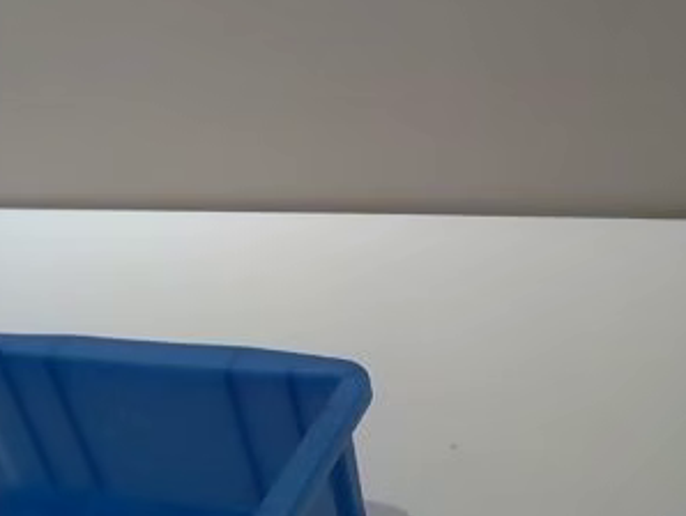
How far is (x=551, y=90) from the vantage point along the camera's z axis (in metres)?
0.505

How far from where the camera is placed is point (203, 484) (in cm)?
34.3

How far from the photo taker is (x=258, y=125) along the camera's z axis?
1.894 ft

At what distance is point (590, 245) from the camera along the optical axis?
19.34 inches

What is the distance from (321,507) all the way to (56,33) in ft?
1.361

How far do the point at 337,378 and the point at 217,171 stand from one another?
13.01 inches

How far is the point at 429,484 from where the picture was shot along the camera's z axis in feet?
1.147

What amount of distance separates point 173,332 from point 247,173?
0.150 metres

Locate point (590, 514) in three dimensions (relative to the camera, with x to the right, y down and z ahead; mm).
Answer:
(91, 95, 320)

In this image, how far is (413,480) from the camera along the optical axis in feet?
1.156

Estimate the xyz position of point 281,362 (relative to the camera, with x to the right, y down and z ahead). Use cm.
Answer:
(-2.0, 3.6, 30.7)

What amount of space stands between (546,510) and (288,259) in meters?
0.250

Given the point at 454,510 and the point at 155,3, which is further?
the point at 155,3

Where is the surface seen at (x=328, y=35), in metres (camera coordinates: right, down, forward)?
(-0.007, -0.126, 0.534)

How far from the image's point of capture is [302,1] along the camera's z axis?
53.0 cm

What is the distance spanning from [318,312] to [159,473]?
0.150 metres

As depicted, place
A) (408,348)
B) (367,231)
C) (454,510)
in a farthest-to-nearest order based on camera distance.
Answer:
(367,231) → (408,348) → (454,510)

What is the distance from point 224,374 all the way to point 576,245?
252 millimetres

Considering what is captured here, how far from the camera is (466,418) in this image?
0.382 meters

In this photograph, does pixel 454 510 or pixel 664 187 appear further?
pixel 664 187

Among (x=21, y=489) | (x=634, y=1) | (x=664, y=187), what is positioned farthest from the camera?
(x=664, y=187)

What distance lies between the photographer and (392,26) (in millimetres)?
520

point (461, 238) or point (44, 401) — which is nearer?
point (44, 401)
